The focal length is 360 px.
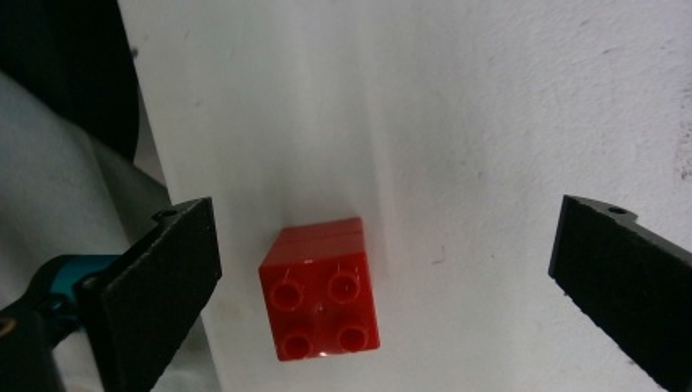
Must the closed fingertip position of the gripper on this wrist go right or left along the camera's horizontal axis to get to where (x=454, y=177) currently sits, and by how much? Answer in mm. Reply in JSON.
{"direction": "right", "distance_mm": 32}

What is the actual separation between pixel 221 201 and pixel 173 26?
63mm

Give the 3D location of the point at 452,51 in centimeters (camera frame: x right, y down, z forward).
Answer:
(3.8, -5.1, 12.5)

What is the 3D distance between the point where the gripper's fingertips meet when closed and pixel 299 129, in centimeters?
4.3

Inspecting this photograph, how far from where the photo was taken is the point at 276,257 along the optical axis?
0.11 meters

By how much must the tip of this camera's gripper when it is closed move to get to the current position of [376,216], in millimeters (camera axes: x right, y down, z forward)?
(3, 1, 24)

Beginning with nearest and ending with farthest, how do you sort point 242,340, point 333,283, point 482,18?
point 333,283 < point 482,18 < point 242,340

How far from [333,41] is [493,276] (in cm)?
10.9

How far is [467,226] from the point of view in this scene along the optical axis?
13.8 centimetres

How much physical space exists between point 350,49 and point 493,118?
0.190ft

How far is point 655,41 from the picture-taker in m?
0.13

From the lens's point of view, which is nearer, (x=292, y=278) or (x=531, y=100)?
(x=292, y=278)

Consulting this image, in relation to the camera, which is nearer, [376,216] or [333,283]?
[333,283]

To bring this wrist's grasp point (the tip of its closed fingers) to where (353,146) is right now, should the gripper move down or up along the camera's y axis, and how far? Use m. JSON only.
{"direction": "up", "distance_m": 0.025}

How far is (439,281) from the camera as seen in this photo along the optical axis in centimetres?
14.2

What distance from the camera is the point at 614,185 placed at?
13.7cm

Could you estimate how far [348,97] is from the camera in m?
0.13

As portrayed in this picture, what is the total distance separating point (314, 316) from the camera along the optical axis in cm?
10.2

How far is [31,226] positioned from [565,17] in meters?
0.27

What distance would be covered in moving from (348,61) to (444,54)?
0.03 meters

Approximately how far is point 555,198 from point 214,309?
0.14 metres

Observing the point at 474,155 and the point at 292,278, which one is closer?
the point at 292,278

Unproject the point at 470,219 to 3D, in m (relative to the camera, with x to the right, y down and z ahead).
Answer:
(0.049, 0.009, 0.138)

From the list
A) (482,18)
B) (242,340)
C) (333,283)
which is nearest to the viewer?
(333,283)

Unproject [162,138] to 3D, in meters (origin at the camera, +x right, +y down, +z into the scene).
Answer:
(-0.067, -0.021, 0.129)

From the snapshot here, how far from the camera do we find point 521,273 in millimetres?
143

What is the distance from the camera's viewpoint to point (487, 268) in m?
0.14
